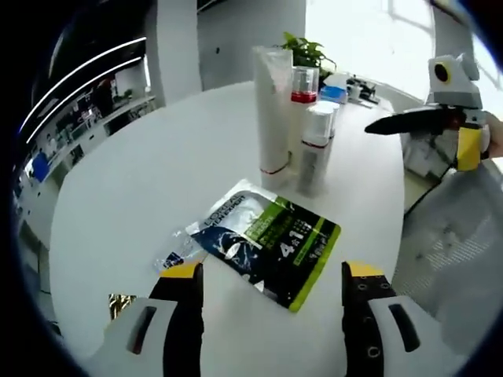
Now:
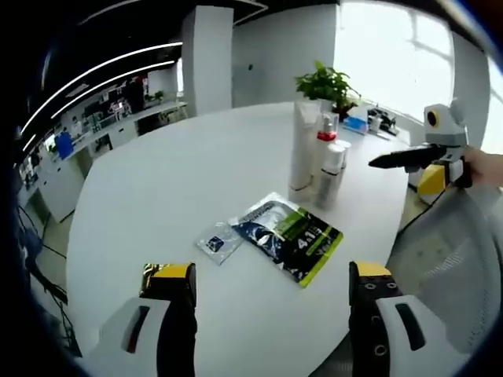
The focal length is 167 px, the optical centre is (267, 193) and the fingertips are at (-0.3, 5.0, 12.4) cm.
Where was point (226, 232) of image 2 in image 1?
[186, 245]
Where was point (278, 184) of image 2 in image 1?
[249, 169]
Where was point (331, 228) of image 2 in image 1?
[323, 220]
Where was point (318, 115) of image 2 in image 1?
[291, 68]
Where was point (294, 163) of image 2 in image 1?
[264, 137]
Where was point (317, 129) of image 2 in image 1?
[290, 88]
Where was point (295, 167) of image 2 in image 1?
[266, 143]
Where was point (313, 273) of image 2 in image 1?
[307, 290]
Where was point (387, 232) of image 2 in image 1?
[392, 217]
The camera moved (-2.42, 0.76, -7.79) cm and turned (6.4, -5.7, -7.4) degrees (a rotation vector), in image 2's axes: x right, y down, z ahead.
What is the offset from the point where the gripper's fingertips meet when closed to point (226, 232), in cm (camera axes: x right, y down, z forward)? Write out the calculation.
Same point in image 1: (186, 245)
Lens distortion: too large to triangulate
Depth by eye ~ 26.0 cm
Right of the camera ~ -6.6 cm
Down from the camera ~ 6.4 cm
From the fingertips = (right, down, depth) - fingertips = (-6.6, 6.4, 26.0) - (-0.3, 5.0, 12.4) = (-6.3, 1.4, 13.6) cm
Between the fingers? no
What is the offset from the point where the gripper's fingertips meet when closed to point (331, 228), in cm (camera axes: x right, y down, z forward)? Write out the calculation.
Same point in image 1: (323, 220)
Lens distortion: small
Without the rotation = (323, 220) rotated by (-6.4, 5.7, 7.4) degrees = (338, 250)
Parallax in y = 250 - 228 = 22 px
Pixels from centre = 250 - 193 = 57 px
Depth = (focal length * move down - pixels from centre * move ahead) / parallax = (167 * 0.76 - 57 * (-7.79)) / 22 = (126.92 - (-444.03)) / 22 = 570.95 / 22 = 26.0 cm
Right of the camera ~ 10.5 cm
Down from the camera ~ 5.7 cm
From the fingertips = (right, down, depth) - fingertips = (10.5, 5.7, 26.0) - (-0.3, 5.0, 12.4) = (10.8, 0.7, 13.6) cm
Between the fingers? no
